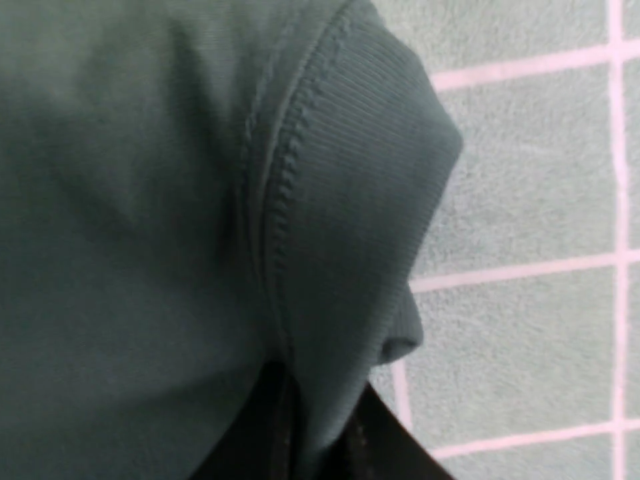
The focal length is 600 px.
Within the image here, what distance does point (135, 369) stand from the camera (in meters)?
0.123

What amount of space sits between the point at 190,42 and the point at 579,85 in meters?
0.076

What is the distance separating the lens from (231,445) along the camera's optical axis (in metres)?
0.082

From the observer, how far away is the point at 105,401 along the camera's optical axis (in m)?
0.124

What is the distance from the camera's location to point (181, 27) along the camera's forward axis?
0.107 m

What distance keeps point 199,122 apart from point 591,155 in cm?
7.9

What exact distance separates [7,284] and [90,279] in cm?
1.6

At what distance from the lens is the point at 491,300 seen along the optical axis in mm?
133

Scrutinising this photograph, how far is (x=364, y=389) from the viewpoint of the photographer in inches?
4.17

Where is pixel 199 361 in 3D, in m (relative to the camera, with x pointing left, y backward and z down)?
(0.025, -0.125, 0.025)

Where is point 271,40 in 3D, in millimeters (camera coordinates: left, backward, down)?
(9, -109, -36)

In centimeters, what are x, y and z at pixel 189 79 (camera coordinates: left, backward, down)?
(2.4, -10.9, -2.9)

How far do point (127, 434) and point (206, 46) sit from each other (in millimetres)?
82

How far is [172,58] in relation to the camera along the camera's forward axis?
10.8 cm

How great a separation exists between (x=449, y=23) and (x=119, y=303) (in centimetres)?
8.4

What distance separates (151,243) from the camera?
11.8cm

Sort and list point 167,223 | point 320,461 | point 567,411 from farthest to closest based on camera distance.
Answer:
point 567,411 > point 167,223 > point 320,461

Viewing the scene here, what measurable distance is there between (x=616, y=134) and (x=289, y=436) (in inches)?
3.56

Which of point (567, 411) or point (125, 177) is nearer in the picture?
point (125, 177)

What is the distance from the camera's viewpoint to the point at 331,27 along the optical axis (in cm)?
10.6

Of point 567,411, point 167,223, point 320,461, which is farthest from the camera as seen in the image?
point 567,411

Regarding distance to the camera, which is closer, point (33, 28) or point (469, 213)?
point (33, 28)
